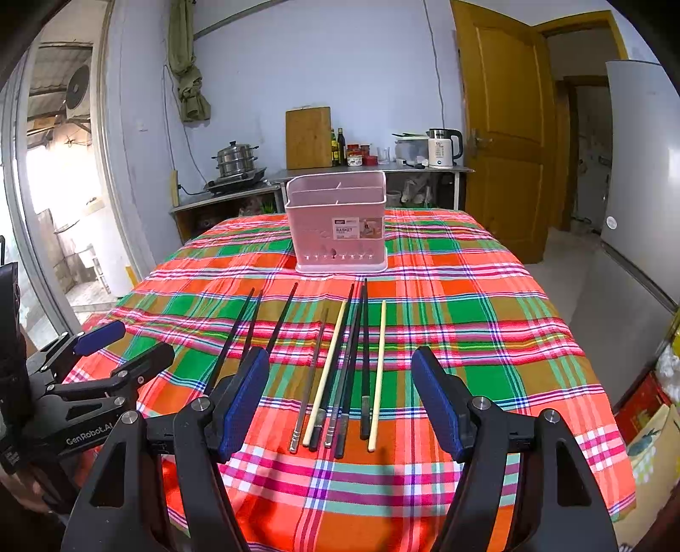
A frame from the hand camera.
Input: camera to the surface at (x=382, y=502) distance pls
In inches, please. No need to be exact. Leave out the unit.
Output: 5
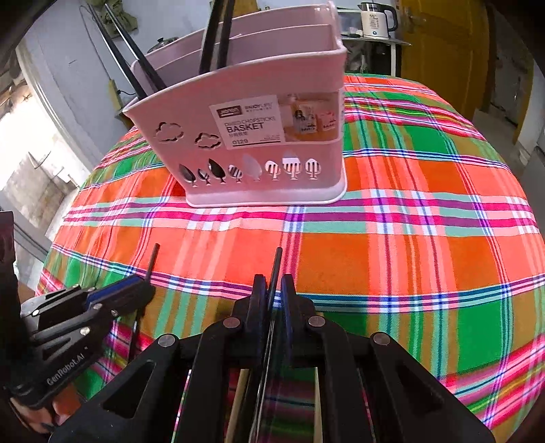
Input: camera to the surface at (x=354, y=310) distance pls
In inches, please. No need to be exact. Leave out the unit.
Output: 4
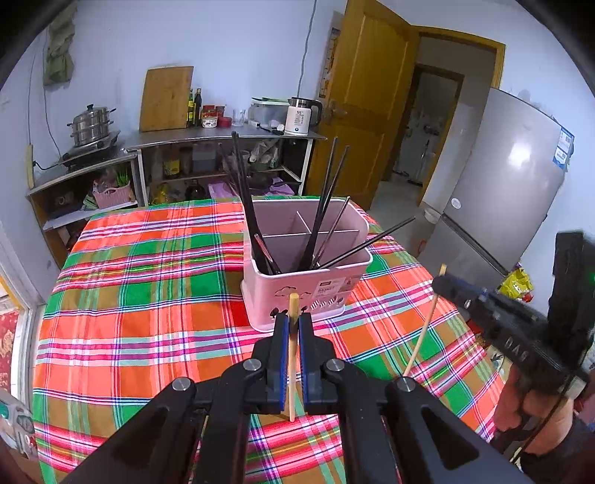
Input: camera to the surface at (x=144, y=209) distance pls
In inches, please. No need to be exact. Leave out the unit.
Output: 18
